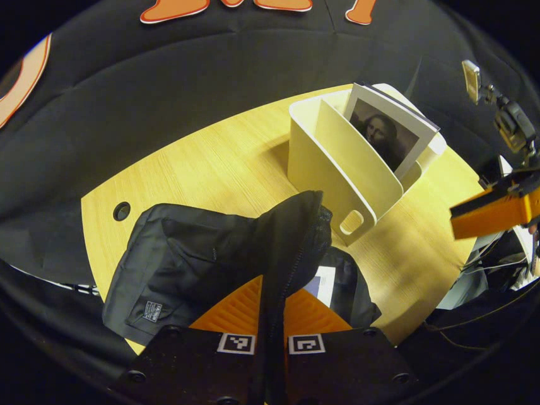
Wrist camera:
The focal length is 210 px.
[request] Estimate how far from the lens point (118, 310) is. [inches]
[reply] 8.9
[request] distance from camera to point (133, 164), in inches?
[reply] 19.2
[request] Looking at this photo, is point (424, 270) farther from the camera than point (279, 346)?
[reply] Yep
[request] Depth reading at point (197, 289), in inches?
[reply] 11.4
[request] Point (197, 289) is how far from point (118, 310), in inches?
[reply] 6.3
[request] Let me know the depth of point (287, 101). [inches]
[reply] 24.1
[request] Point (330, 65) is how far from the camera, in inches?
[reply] 19.8
